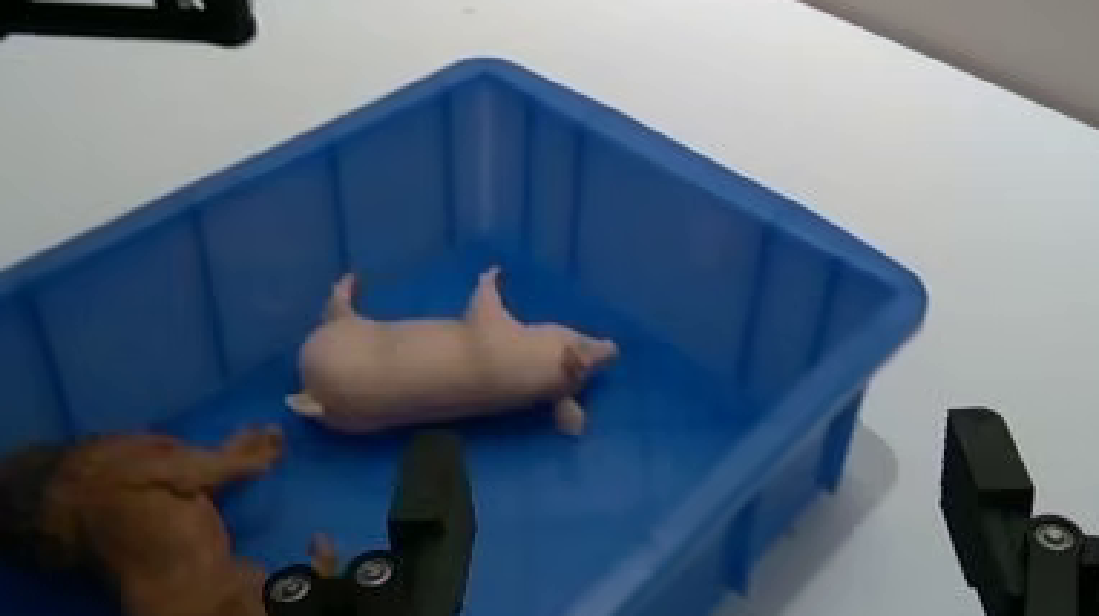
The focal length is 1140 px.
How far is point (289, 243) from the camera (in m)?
0.344
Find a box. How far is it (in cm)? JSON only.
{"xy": [709, 211], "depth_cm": 34.8}
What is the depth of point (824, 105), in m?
0.531
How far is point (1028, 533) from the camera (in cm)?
15.2
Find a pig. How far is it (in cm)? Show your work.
Position in the image: (447, 361)
Edge pixels: (300, 351), (617, 351)
Size in pixels = 617 - 300 = 317 px
Actual size ≈ 9.6 cm
Distance from the camera = focal length × actual size / size in pixels = 1140 × 9.6 / 317 = 34.5 cm
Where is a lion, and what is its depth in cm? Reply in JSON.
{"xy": [136, 522], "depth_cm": 26.6}
